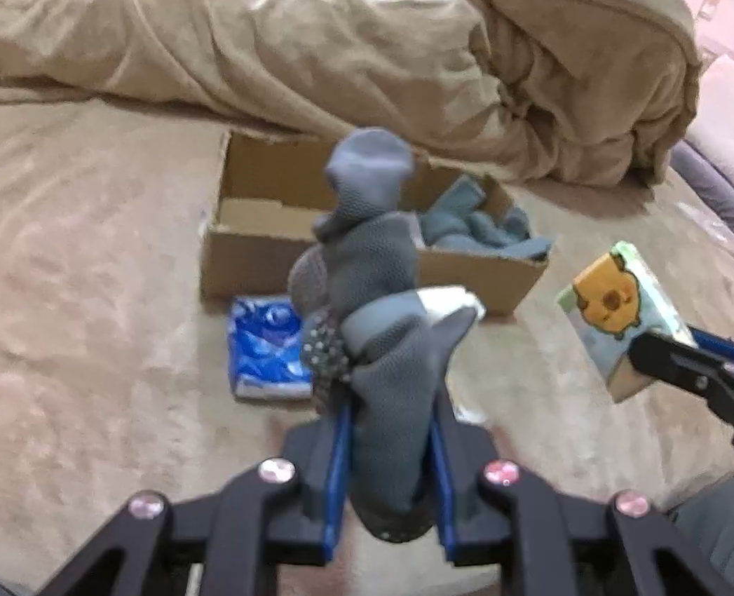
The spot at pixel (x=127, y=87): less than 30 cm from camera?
Nope.
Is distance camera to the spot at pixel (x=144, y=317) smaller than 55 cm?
Yep.
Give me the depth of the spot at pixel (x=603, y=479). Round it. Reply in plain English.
Estimated at 28 cm.
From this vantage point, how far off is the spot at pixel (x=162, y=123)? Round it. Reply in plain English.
Around 43 cm.
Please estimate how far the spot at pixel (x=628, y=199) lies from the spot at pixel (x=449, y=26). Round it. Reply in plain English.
Approximately 52 cm.
